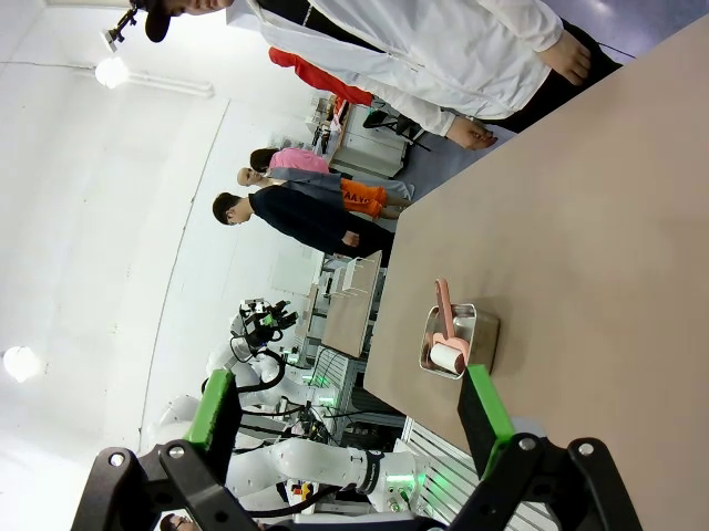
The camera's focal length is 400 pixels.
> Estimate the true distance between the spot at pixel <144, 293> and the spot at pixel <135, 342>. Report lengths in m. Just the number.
0.65
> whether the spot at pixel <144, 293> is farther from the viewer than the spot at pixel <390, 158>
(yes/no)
Yes
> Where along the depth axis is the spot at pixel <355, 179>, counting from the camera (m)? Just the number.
4.36
